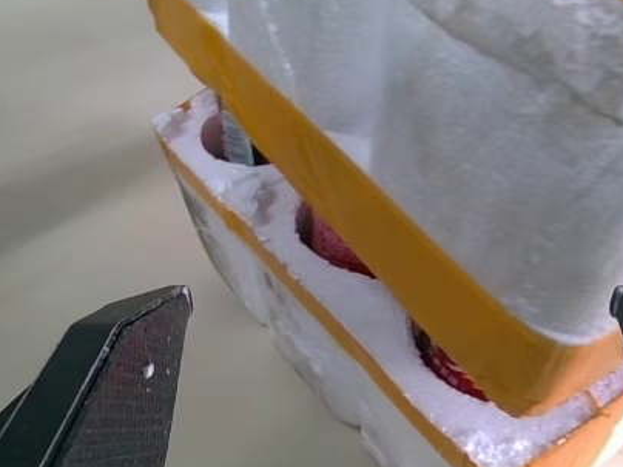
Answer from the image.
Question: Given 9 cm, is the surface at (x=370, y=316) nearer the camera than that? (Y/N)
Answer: N

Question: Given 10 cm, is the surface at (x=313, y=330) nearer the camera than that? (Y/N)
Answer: N

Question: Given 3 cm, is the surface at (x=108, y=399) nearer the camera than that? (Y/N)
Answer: N

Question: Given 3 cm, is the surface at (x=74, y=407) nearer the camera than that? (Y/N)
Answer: N

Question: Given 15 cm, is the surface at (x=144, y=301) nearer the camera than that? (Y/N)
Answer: Y

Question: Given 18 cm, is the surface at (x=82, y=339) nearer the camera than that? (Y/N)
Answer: Y

